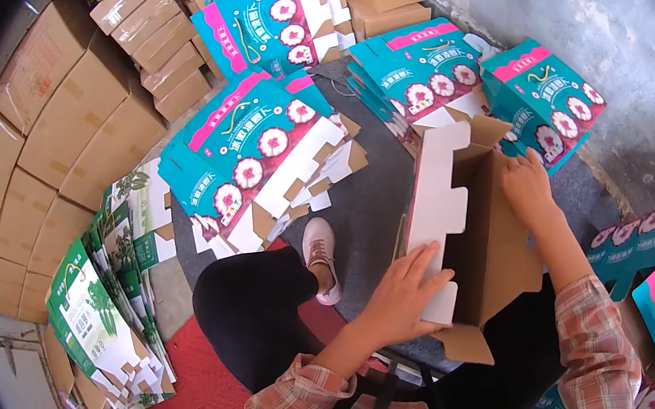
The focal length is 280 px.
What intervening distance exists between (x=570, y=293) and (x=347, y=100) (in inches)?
37.65

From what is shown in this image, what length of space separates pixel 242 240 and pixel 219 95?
20.74 inches

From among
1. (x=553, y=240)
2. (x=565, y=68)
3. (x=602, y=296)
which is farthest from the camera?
(x=565, y=68)

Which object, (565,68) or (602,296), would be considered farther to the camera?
(565,68)

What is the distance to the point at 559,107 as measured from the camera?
55.7 centimetres

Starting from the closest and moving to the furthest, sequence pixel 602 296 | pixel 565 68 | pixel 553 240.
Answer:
pixel 602 296 → pixel 553 240 → pixel 565 68

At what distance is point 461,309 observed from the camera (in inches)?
15.90

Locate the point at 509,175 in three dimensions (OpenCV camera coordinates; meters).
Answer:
(0.256, -0.047, 0.333)

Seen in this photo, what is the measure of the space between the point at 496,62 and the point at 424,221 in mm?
634

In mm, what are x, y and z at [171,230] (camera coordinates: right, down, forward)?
(-617, 86, 952)

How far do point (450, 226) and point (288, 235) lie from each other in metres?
0.585

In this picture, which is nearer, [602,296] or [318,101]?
[602,296]

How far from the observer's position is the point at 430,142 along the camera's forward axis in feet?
1.464

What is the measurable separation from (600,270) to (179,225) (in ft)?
4.665

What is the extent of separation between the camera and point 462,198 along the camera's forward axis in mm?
361

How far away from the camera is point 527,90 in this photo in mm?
584

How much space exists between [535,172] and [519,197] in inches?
1.84

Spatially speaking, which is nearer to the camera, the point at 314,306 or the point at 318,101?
the point at 314,306

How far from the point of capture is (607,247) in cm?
52.8

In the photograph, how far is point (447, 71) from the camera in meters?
0.854

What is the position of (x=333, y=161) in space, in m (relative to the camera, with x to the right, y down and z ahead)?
(0.018, -0.131, 0.847)

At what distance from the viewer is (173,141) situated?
864 mm

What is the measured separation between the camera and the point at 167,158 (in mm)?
840
